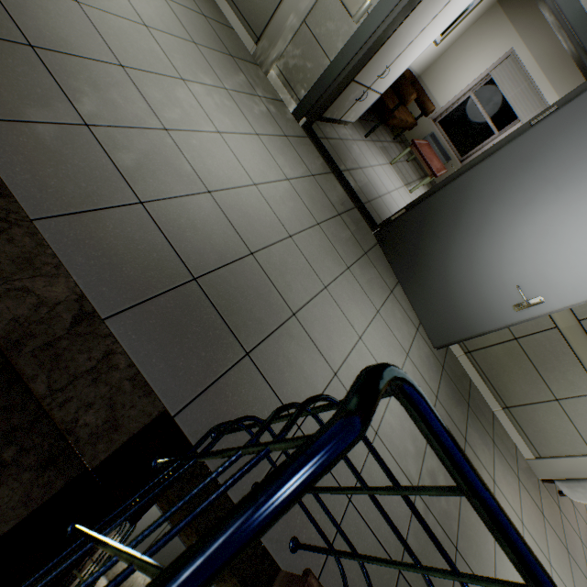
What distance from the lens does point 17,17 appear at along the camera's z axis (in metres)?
1.58

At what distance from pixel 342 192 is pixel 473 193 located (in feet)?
4.41

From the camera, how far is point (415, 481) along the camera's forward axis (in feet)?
6.83

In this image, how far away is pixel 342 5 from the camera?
2801mm

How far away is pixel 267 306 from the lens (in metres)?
1.87

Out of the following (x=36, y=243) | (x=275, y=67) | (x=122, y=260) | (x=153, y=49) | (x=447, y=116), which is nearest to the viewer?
(x=36, y=243)

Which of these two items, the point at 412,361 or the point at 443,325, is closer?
the point at 412,361

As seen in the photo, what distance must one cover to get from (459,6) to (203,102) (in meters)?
3.42

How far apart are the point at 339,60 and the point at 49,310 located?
340 centimetres

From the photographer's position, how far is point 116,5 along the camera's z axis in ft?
7.18

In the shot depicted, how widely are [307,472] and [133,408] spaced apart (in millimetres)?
954

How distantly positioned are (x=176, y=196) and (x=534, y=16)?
310 inches

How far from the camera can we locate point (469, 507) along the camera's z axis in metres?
2.38

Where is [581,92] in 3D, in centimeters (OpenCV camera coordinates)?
(221, -154, 225)

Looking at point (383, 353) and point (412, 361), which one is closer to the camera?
point (383, 353)

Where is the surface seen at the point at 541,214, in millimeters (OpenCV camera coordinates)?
(2074, -663, 2453)

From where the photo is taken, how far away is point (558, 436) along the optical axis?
334cm

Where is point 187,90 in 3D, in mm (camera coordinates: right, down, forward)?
(-833, -1598, 2309)

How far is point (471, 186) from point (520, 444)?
3160mm

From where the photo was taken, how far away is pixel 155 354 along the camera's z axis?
51.2 inches

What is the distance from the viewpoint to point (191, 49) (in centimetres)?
261

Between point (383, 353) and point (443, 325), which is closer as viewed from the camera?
point (383, 353)

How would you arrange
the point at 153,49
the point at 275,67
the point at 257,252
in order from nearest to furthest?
the point at 257,252
the point at 153,49
the point at 275,67
